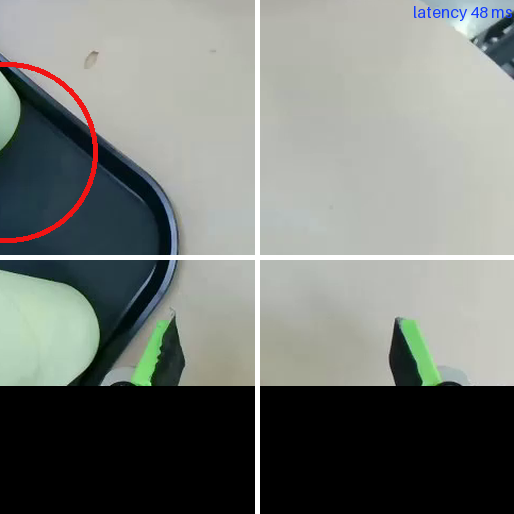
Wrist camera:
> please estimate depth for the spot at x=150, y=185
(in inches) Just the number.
9.5
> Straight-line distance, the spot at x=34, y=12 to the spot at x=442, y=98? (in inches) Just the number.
14.3
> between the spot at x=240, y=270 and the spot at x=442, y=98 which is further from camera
spot at x=442, y=98
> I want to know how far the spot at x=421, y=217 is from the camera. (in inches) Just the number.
10.4
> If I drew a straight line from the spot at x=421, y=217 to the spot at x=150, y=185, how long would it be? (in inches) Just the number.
7.5
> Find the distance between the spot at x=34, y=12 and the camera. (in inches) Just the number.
11.1
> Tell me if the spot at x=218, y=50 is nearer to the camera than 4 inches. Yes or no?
No.
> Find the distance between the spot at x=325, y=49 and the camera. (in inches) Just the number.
11.5
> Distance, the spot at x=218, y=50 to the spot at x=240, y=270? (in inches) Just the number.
6.5
